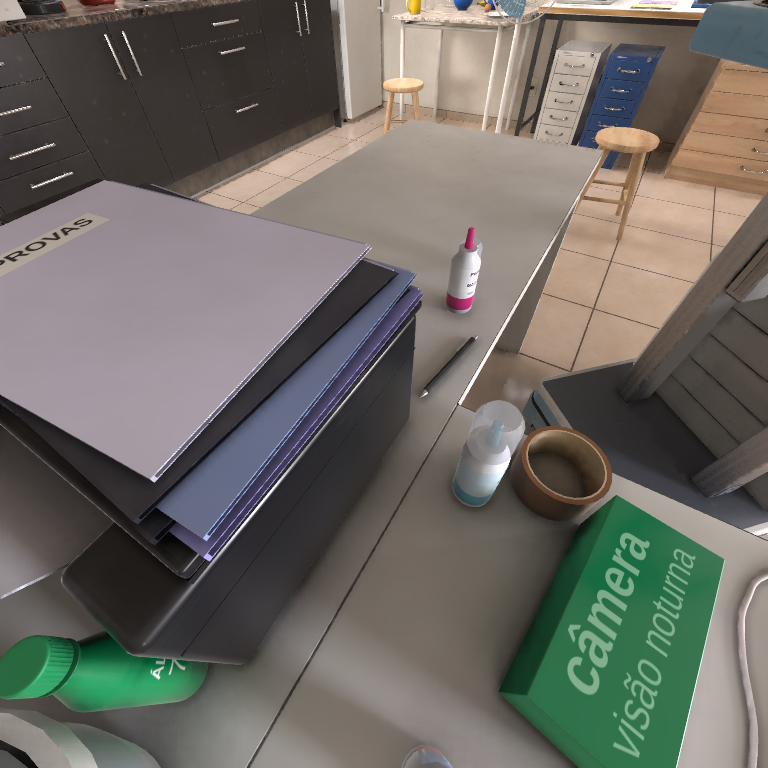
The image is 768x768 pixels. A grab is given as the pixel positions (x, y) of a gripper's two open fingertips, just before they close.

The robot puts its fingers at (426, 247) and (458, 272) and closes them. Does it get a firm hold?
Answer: No

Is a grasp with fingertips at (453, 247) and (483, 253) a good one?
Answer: Yes

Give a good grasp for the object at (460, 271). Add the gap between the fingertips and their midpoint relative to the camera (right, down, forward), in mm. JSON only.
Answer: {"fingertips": [[451, 253], [485, 252]], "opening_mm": 44, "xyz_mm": [110, -171, 472]}

